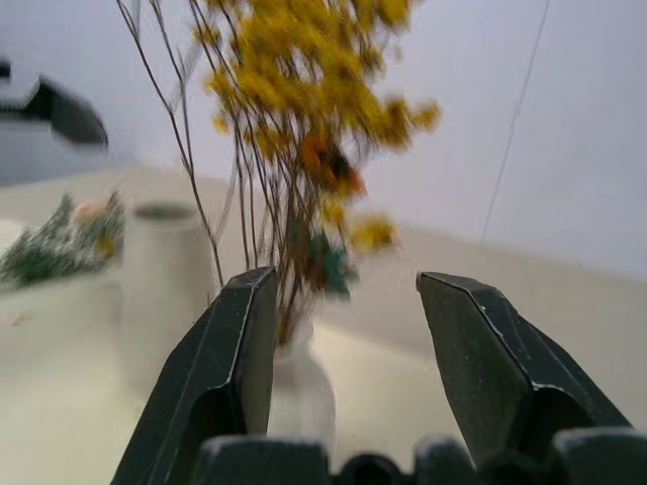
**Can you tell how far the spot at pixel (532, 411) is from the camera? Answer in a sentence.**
From where the picture was taken, the spot at pixel (532, 411) is about 6.2 cm away.

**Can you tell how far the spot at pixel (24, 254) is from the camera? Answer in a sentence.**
From where the picture was taken, the spot at pixel (24, 254) is about 42.5 cm away.

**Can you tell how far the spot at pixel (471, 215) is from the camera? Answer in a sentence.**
From where the picture was taken, the spot at pixel (471, 215) is about 67.9 cm away.

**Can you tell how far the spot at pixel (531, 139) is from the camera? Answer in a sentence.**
From where the picture was taken, the spot at pixel (531, 139) is about 62.3 cm away.

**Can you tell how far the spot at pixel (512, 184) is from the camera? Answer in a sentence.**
From where the picture was taken, the spot at pixel (512, 184) is about 64.8 cm away.

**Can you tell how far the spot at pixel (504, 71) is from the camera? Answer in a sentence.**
From where the picture was taken, the spot at pixel (504, 71) is about 61.1 cm away.

